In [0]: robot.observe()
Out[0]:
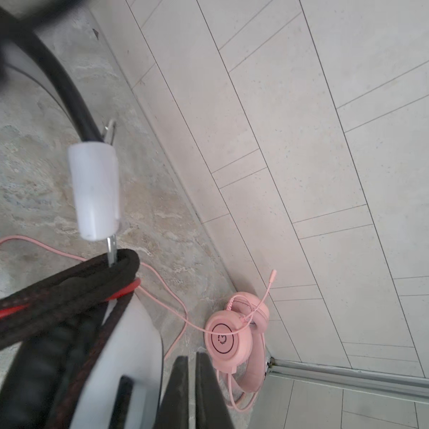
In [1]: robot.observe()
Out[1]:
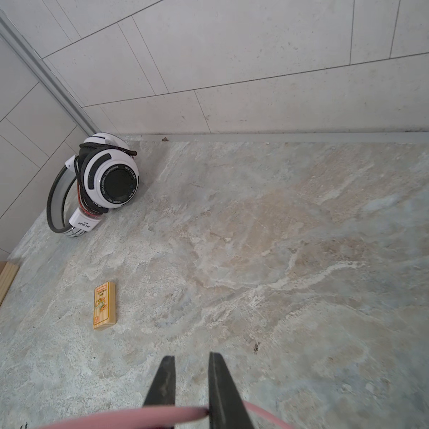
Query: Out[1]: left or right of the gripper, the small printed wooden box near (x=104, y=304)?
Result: Left
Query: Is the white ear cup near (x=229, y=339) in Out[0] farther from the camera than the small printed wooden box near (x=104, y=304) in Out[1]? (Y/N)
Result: Y
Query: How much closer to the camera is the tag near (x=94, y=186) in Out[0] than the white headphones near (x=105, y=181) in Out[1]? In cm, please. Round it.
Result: 30 centimetres
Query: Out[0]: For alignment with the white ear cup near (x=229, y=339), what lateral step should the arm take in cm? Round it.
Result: 8 centimetres to the right
